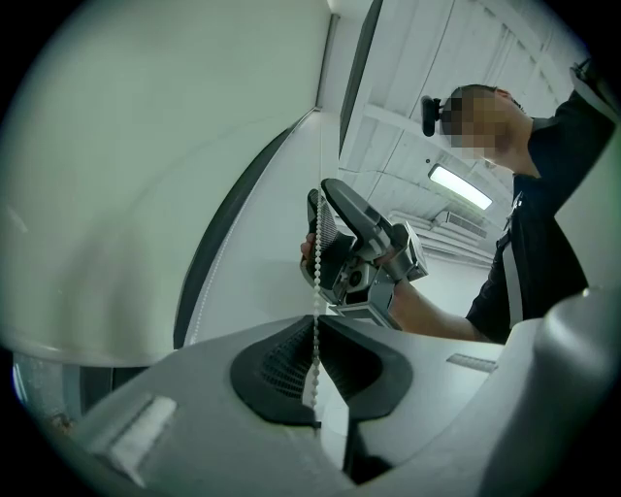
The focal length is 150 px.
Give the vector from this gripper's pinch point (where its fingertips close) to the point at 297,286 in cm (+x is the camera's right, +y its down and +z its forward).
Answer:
(-2.9, 1.6, 13.7)

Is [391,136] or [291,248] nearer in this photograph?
[291,248]

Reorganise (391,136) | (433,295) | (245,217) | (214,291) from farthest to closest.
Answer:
(433,295) → (391,136) → (245,217) → (214,291)

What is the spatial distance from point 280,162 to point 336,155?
8.21 inches

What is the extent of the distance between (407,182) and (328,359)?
2027 millimetres

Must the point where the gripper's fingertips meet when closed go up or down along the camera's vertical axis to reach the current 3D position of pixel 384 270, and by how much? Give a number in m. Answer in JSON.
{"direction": "up", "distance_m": 0.025}

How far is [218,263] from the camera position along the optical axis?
0.823 feet

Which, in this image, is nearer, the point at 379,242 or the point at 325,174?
the point at 379,242

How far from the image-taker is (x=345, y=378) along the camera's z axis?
0.074 meters

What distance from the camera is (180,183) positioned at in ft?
0.517

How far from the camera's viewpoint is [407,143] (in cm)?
114.2

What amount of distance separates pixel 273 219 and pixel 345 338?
0.282 meters

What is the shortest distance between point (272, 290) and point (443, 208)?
2.486 metres

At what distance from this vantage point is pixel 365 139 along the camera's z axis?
1225mm

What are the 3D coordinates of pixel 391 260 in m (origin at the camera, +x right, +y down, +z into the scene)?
(0.098, 0.017, 0.163)

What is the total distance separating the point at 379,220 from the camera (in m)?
0.160

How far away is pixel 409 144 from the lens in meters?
1.141

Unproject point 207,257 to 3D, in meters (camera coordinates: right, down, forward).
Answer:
(-0.185, 0.020, 0.233)

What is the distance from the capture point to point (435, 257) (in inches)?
78.16

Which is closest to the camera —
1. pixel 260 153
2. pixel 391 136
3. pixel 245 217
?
pixel 245 217

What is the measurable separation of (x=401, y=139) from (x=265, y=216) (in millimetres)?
1643

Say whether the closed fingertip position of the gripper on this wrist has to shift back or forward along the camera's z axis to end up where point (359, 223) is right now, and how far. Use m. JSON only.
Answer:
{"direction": "forward", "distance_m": 0.047}

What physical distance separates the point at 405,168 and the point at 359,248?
5.921ft

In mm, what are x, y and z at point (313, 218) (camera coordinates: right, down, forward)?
(5, -35, 182)

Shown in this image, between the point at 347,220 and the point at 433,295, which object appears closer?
the point at 347,220

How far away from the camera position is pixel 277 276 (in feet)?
0.829

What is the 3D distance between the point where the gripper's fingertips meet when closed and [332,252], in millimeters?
97
